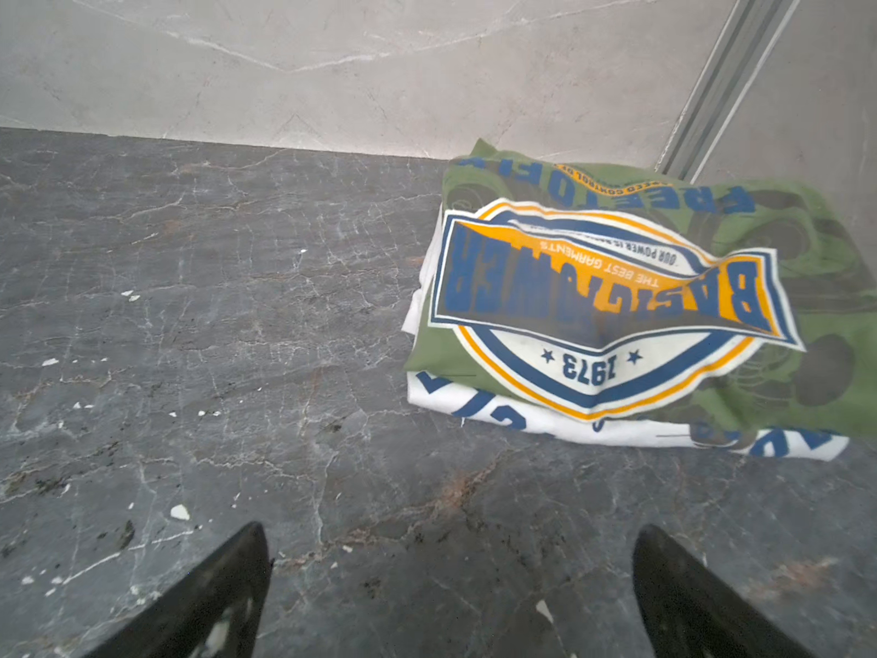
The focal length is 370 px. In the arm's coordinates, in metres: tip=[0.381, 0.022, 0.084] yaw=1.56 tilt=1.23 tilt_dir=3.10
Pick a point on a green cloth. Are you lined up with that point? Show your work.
Green cloth: at (868, 385)
Going straight down, the gripper lands at: (431, 600)
Error right in the picture ≈ 0.161 m
Error up in the picture ≈ 0.054 m
Picture right, in the arm's axes = (cos(yaw), sin(yaw)) = (cos(1.56), sin(1.56)) = (0.011, 1.000)
Picture up, in the arm's axes = (-sin(yaw), cos(yaw)) = (-1.000, 0.011)
Move = error right × picture right + error up × picture up = 0.161 × (0.011, 1.000) + 0.054 × (-1.000, 0.011) = (-0.052, 0.162) m
New position = tip + move = (0.381, 0.022) + (-0.052, 0.162) = (0.329, 0.184) m
Length of the move = √((-0.052)² + 0.162²) = 0.170 m
Lined up (within 0.02 m)? 0.170 ≥ 0.02, so no
